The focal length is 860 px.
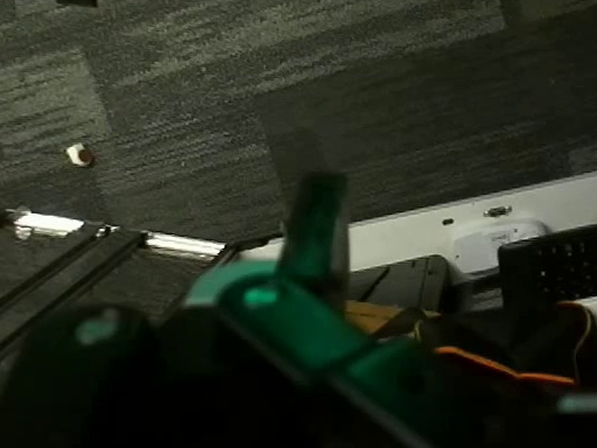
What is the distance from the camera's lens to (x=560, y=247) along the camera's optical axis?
4.753ft

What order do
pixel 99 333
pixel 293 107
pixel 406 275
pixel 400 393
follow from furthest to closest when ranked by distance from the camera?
pixel 293 107 > pixel 406 275 > pixel 99 333 > pixel 400 393

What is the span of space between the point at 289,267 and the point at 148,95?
2.228 metres

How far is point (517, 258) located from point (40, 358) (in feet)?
4.663

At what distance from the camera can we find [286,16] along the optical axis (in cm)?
215.0

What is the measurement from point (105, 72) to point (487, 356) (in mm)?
1555

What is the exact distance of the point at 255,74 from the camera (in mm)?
2210

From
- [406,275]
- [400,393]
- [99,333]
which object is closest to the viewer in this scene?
[400,393]

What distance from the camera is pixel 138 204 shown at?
238.6cm

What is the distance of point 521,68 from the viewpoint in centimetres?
203.2

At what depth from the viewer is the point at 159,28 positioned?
7.347 ft

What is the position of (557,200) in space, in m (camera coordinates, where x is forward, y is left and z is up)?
(1.899, -0.592, 0.052)

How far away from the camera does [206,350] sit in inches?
4.58

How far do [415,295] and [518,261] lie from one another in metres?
0.243

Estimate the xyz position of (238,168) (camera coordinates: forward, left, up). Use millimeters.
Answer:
(2290, 151, 146)

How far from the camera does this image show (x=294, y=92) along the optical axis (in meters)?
2.199

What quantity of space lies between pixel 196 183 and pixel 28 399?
7.364 ft

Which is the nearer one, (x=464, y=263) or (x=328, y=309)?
(x=328, y=309)

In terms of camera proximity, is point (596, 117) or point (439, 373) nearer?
point (439, 373)

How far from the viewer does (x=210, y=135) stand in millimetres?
2284

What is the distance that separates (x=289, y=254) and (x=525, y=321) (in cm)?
104.5

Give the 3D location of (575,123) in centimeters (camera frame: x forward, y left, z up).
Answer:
(203.3, -68.2, 24.8)

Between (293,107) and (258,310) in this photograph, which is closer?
(258,310)
